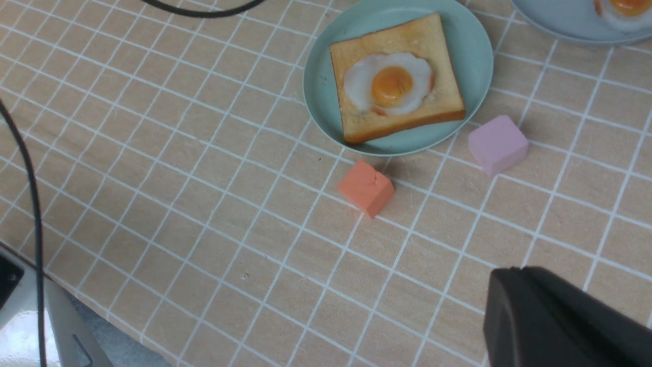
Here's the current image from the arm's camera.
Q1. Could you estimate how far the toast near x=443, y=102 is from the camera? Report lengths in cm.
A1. About 42.9 cm.

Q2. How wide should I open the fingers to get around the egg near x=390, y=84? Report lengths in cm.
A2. About 8.6 cm.

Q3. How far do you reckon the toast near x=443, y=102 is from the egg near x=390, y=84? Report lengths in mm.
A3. About 53 mm.

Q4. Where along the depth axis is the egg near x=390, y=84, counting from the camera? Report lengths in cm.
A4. About 43.8 cm.

